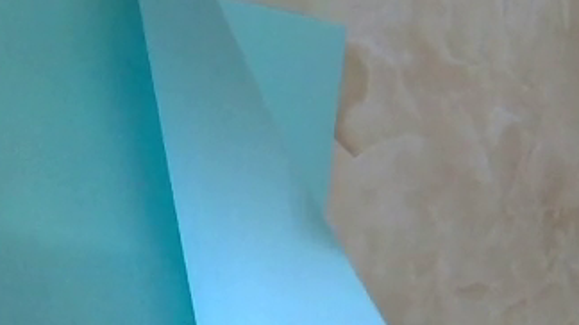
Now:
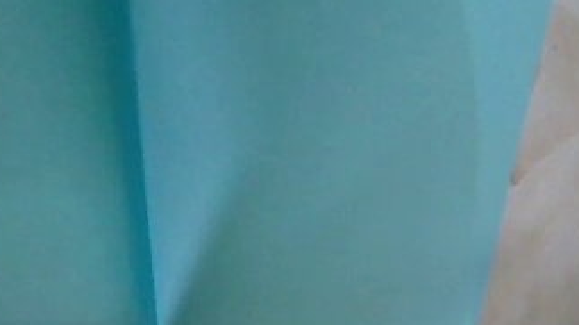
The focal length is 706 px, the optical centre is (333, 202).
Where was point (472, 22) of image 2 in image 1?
[322, 54]
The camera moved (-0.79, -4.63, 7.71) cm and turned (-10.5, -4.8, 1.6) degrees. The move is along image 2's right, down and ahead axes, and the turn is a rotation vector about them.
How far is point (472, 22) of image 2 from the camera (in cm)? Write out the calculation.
Match in image 1: (322, 54)
Lens distortion: small
With the camera's turn undone = (322, 54) rotated by (10.5, 4.8, -1.6) degrees = (376, -89)
Parallax in y = -89 - 22 = -111 px
Pixels from centre = -89 - 202 = -291 px
Depth = (focal length * move down - pixels from centre * move ahead) / parallax = (706 * (-4.63) - (-291) * 7.71) / (-111) = (-3268.78 - (-2243.61)) / (-111) = -1025.17 / (-111) = 9.2 cm
